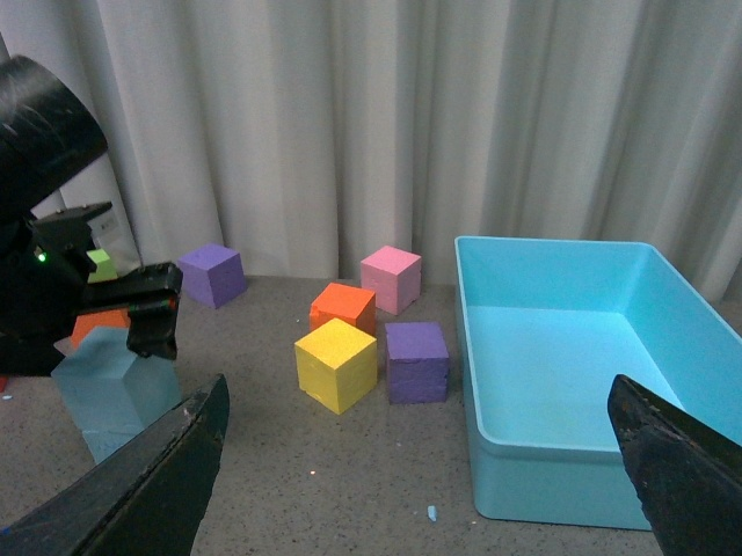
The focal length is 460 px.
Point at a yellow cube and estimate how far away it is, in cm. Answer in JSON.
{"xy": [336, 356], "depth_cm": 44.4}
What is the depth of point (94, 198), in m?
0.656
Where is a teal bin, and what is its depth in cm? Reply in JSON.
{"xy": [560, 315], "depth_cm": 61.1}
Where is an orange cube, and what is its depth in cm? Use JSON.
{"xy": [349, 304], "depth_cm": 52.1}
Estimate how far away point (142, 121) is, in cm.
58.4
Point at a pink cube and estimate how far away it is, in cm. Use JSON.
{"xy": [390, 271], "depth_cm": 59.5}
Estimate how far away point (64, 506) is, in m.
0.063
